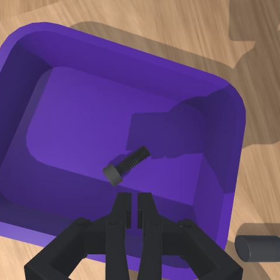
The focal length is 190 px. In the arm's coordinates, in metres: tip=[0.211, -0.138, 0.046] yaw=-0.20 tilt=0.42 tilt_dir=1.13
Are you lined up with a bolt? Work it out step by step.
Bolt: pixel (124, 165)
Going straight down, the gripper lands at: (128, 193)
Error right in the picture ~ -0.005 m
Error up in the picture ~ 0.024 m
Picture right, in the arm's axes = (cos(yaw), sin(yaw)) = (cos(-0.20), sin(-0.20)) = (0.980, -0.199)
Picture up, in the arm's axes = (-sin(yaw), cos(yaw)) = (0.199, 0.980)
Move = error right * picture right + error up * picture up = -0.005 * (0.980, -0.199) + 0.024 * (0.199, 0.980) = (0.000, 0.025) m
New position = tip + move = (0.211, -0.138) + (0.000, 0.025) = (0.211, -0.113) m
Length of the move = sqrt(0.000**2 + 0.025**2) = 0.025 m
Lined up (within 0.02 m)? 0.025 >= 0.02, so no
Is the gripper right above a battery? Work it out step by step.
Battery: pixel (278, 248)
Going straight down, the gripper lands at: (128, 193)
Error right in the picture ~ 0.127 m
Error up in the picture ~ -0.045 m
Picture right, in the arm's axes = (cos(yaw), sin(yaw)) = (cos(-0.20), sin(-0.20)) = (0.980, -0.199)
Picture up, in the arm's axes = (-sin(yaw), cos(yaw)) = (0.199, 0.980)
Move = error right * picture right + error up * picture up = 0.127 * (0.980, -0.199) + (-0.045) * (0.199, 0.980) = (0.116, -0.069) m
New position = tip + move = (0.211, -0.138) + (0.116, -0.069) = (0.327, -0.207) m
Length of the move = sqrt(0.116**2 + (-0.069)**2) = 0.135 m
Lined up (within 0.02 m)? 0.135 >= 0.02, so no
